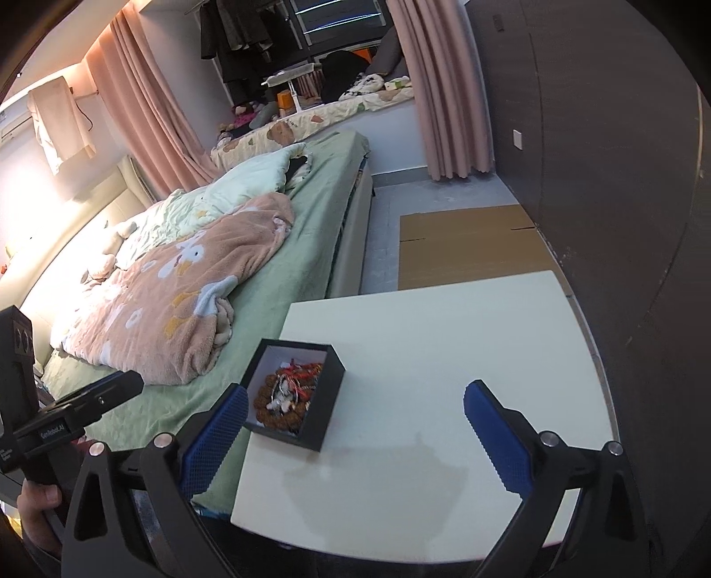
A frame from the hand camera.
Measure how far the surface at (441,416) and the surface at (417,223) are from each other. Measure in cm. Answer in JSON.
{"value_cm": 122.8}

Could you tell me how far apart the surface at (528,465) and the surface at (313,108) really are (cm)? Answer in JSON.
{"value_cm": 194.0}

Give me the direct distance from the surface at (168,266) to the surface at (133,230). Measure in cm. Answer in JSON.
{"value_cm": 102.4}

What distance separates the surface at (417,223) from the camera (cm)? Answer in JSON.
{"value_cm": 135.1}

